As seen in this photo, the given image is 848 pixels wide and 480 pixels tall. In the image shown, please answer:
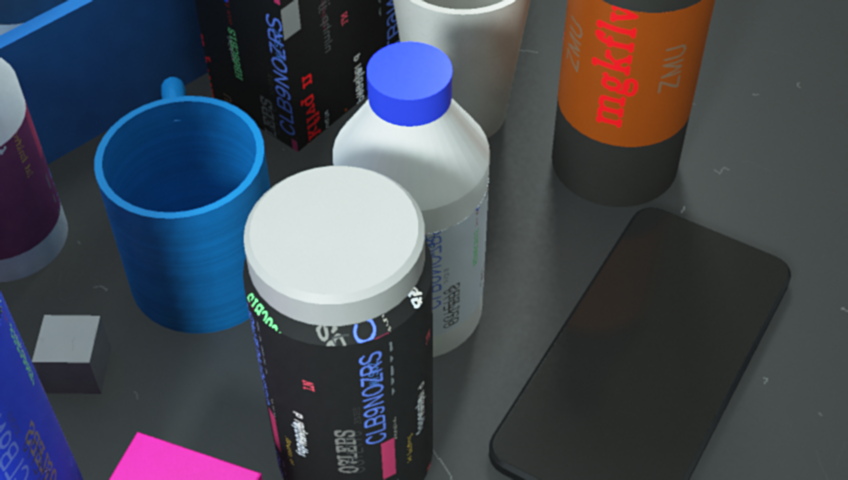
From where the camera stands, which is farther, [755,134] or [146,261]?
[755,134]

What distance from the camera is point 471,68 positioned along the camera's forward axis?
1.822 ft

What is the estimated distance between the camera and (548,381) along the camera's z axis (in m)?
0.504

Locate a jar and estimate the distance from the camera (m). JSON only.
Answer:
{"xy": [343, 325], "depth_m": 0.381}

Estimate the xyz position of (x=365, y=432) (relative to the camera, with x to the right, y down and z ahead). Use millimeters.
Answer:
(-20, 65, 422)

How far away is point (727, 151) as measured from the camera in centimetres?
59.7

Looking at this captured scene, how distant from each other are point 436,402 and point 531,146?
0.152m

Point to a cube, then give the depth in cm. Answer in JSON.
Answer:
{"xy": [72, 354], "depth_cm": 49.6}

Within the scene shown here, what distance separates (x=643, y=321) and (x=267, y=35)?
0.206 m

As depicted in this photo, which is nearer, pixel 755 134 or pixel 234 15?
pixel 234 15

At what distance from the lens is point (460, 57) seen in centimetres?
54.9

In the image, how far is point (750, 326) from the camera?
521 mm

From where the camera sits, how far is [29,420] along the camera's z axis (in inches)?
14.44

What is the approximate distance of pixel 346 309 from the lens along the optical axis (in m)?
0.372

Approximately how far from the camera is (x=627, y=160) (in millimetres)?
551

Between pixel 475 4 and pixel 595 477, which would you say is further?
pixel 475 4

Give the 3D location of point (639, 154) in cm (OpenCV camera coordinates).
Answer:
(9.5, -3.8, 54.8)

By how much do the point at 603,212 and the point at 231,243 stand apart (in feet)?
0.583

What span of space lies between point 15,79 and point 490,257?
0.704ft
